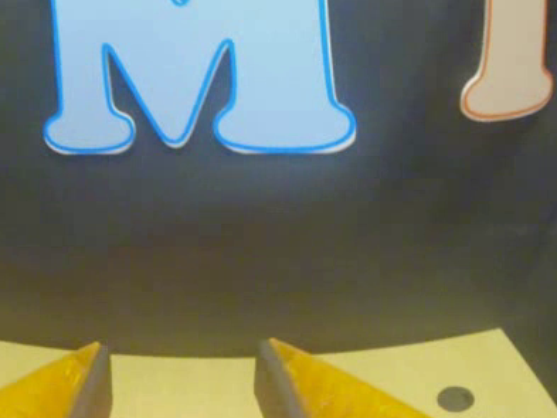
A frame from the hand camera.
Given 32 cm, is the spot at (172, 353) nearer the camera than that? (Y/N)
N
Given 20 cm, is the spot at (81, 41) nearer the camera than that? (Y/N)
N
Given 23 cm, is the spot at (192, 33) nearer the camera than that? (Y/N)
N
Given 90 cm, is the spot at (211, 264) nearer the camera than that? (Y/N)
Y
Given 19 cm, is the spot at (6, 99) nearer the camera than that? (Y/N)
N
